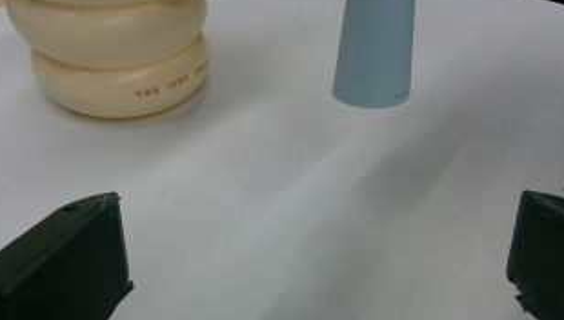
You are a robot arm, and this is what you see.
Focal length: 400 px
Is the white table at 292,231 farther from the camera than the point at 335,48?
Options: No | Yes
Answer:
No
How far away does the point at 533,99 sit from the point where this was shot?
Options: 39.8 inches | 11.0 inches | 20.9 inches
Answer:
11.0 inches
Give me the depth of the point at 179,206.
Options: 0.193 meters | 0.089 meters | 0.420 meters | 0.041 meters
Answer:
0.193 meters
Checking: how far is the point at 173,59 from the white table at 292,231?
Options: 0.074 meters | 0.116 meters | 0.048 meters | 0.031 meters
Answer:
0.116 meters
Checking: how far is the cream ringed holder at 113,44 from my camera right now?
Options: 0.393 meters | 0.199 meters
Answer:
0.199 meters
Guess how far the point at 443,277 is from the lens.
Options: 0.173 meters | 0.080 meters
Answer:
0.173 meters
